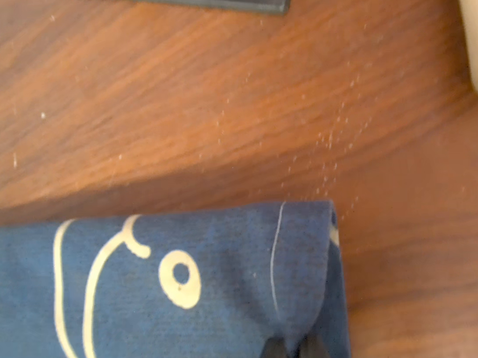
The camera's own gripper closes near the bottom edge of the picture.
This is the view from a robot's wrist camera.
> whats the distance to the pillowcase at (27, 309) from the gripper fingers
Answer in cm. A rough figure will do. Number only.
13
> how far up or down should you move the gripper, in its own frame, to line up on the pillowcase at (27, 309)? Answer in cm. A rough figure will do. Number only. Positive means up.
-2
